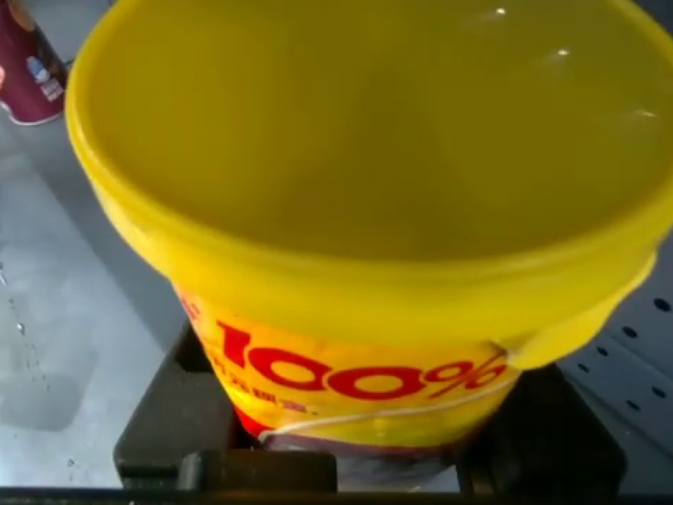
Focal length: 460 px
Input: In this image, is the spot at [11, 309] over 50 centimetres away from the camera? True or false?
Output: False
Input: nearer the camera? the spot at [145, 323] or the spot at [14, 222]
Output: The spot at [145, 323]
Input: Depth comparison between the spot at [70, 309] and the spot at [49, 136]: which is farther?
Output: The spot at [49, 136]
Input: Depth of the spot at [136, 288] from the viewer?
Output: ~30.0 centimetres
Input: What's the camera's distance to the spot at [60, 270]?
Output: ~31.1 centimetres
